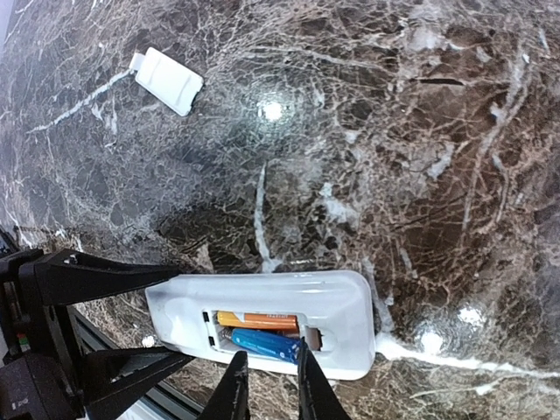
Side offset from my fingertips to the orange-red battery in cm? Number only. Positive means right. -0.6
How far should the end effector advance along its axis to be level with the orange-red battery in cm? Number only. 3.1
